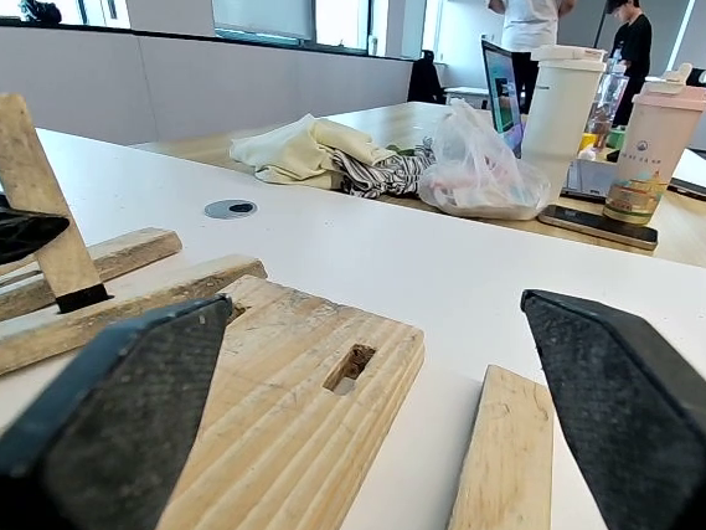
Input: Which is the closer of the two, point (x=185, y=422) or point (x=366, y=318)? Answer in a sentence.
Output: For point (x=185, y=422) versus point (x=366, y=318), closer to the camera is point (x=185, y=422).
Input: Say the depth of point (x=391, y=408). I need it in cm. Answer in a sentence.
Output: From the viewpoint of this photo, point (x=391, y=408) is 17.7 cm away.
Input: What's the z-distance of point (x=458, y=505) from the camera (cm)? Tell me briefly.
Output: The camera is separated from point (x=458, y=505) by 13.3 cm.
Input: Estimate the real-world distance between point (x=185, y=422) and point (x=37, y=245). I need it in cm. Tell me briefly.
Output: Between point (x=185, y=422) and point (x=37, y=245), the distance is 20.4 cm.
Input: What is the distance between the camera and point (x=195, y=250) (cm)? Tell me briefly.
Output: The distance between the lens and point (x=195, y=250) is 37.2 cm.
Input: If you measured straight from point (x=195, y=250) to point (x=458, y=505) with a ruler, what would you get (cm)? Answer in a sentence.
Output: A string stretched from point (x=195, y=250) to point (x=458, y=505) would measure 32.2 cm.
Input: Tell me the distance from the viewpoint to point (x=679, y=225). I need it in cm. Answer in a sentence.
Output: Seen from the camera, point (x=679, y=225) lies at a depth of 54.6 cm.
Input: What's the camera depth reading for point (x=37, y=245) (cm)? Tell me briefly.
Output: The scene depth at point (x=37, y=245) is 21.8 cm.
